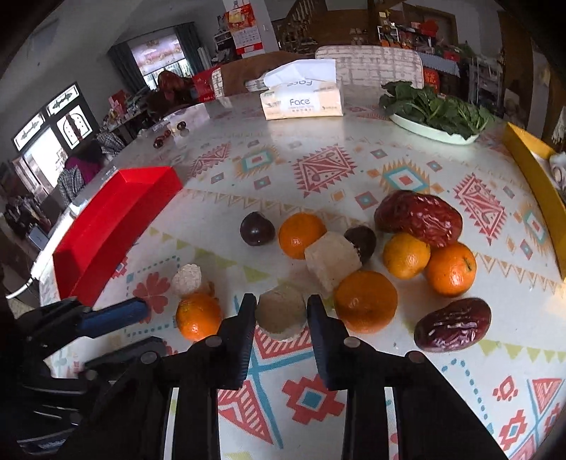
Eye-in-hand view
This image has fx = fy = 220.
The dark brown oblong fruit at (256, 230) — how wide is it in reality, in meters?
Approximately 0.027 m.
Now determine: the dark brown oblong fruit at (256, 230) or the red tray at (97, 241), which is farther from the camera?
The red tray.
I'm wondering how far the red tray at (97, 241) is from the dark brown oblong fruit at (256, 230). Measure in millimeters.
Approximately 293 mm.
